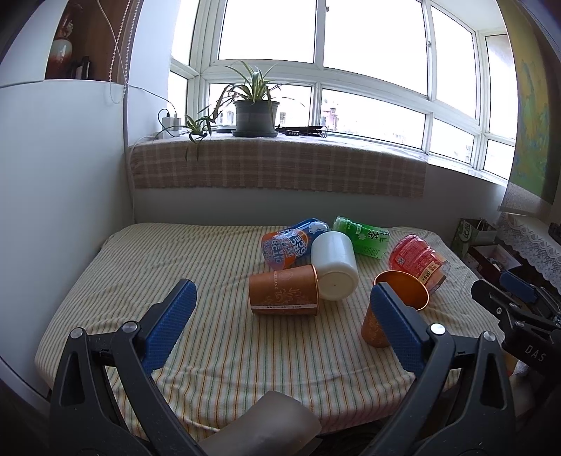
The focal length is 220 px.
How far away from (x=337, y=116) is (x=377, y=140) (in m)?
0.318

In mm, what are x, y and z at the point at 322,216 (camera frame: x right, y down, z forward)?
(117, -16, 618)

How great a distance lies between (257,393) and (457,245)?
36.90 inches

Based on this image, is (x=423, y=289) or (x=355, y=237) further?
(x=355, y=237)

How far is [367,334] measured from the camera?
0.227 meters

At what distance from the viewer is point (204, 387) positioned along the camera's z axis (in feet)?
0.547

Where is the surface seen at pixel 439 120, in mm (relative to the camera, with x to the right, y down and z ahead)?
(1217, -784, 1195)

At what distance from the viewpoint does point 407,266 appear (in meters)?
0.306

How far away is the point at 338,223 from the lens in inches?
16.17

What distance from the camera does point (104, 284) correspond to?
10.58 inches

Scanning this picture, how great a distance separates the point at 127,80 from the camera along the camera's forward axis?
0.396m

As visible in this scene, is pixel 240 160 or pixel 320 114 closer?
pixel 240 160

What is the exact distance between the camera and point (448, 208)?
65.1 centimetres

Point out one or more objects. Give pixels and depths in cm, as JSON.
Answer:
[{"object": "blue bottle", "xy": [289, 242], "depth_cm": 34.6}, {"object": "red jar", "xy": [417, 261], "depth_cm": 29.3}, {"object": "white tub", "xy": [335, 267], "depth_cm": 27.7}, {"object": "green bottle", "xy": [361, 237], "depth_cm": 39.7}]

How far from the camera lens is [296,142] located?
0.535m

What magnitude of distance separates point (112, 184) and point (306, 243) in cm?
53.0

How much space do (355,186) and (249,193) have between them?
30.1 centimetres

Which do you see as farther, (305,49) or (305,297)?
(305,49)
